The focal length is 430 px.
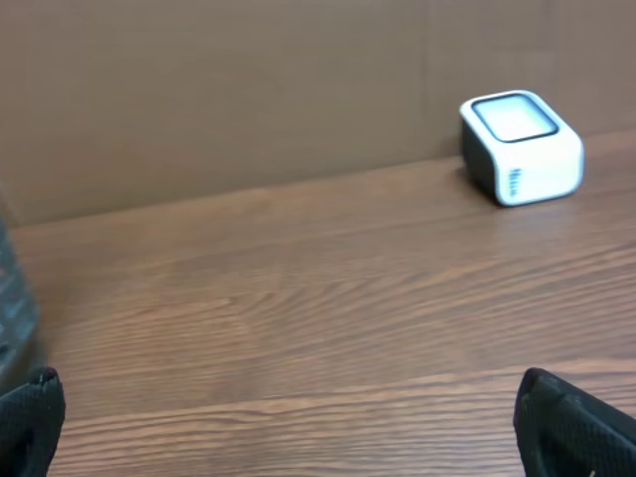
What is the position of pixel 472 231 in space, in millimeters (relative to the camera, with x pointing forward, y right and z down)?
(447, 155, -7)

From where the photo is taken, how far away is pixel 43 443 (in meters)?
0.083

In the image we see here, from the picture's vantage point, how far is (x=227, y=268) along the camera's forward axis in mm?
449

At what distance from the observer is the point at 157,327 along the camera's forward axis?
37.8 centimetres

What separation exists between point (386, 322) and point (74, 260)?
39.2 centimetres

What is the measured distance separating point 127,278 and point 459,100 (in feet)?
1.565

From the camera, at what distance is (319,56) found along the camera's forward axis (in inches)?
21.89

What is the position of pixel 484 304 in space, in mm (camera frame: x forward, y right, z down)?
(353, 131, 52)

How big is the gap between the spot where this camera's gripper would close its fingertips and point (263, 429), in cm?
20.4

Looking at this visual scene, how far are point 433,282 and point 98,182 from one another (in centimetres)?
51.5

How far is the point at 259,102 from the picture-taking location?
0.581m

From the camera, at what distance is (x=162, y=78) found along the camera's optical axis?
56.0 centimetres

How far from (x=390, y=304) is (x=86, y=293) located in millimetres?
316

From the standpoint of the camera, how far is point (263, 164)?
0.625 m

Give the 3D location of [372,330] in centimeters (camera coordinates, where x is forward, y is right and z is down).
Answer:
(34.2, 4.2, 7.2)

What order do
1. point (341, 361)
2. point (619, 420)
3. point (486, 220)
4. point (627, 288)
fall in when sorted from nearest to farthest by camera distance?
point (619, 420), point (341, 361), point (627, 288), point (486, 220)

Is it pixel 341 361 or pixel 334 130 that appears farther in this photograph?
pixel 334 130

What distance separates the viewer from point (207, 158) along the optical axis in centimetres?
61.8

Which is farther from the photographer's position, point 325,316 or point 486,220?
point 486,220

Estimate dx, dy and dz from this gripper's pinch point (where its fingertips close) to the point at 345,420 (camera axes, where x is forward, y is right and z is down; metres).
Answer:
(0.181, 0.026, 0.082)

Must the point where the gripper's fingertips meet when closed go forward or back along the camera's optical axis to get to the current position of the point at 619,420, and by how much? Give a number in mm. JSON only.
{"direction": "back", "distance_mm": 23}

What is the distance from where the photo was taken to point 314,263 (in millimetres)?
435

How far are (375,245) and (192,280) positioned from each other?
192 millimetres

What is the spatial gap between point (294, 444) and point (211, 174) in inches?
17.74

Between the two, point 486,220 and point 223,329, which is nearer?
point 223,329

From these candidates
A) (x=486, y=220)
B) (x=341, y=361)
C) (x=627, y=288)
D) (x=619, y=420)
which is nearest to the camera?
(x=619, y=420)

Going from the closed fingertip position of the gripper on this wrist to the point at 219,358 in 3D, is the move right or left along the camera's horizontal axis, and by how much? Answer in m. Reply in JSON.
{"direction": "left", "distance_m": 0.070}
